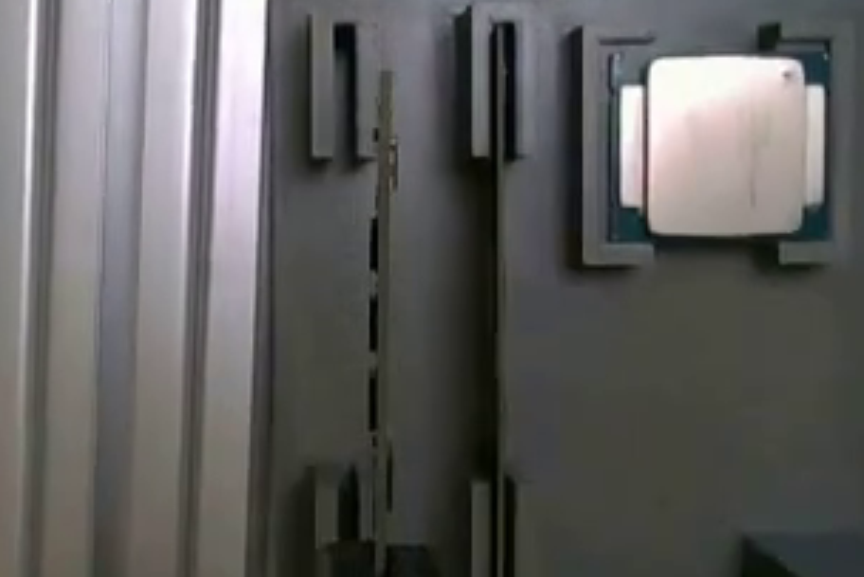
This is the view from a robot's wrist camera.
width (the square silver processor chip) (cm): 3.9
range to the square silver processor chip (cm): 26.3
